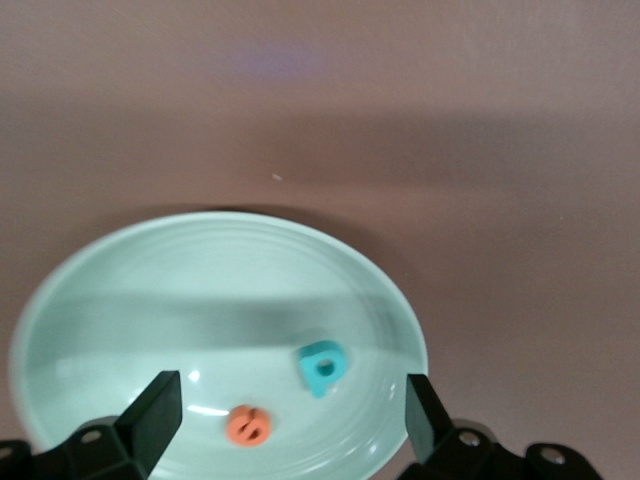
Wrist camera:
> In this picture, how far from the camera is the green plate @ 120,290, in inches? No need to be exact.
Roughly 7 inches from the viewpoint.
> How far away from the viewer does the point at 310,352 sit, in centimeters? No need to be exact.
Maybe 21 centimeters.
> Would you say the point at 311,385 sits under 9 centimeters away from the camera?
no
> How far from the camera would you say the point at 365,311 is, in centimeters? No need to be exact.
Approximately 20 centimeters.
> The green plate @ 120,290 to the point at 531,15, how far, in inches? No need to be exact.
Best guess: 9 inches.
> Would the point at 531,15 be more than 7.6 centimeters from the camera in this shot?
yes
